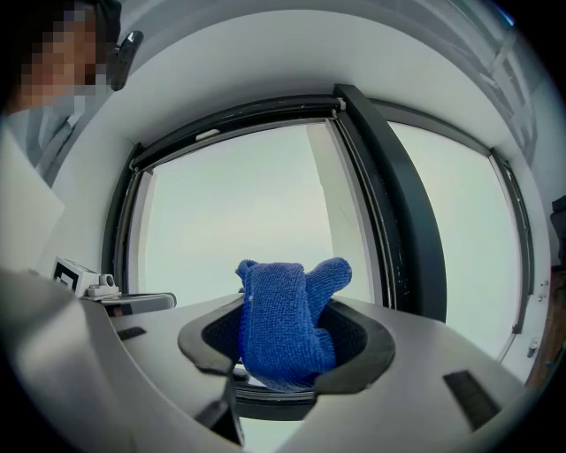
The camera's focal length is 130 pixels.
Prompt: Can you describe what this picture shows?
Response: A wide, round-edged view from a gripper shows a bunched-up blue cloth in front of bright pale panels with dark frames.

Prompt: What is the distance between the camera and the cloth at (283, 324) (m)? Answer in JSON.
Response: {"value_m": 0.067}

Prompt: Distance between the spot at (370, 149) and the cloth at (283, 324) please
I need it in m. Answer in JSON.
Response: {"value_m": 0.380}

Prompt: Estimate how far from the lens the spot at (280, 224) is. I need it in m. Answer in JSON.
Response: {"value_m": 0.347}

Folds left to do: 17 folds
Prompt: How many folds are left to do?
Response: There are 17 folds left to do.

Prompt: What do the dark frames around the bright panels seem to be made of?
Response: They seem to be made of dark metal or plastic.

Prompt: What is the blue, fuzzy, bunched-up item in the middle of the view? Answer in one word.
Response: Cloth

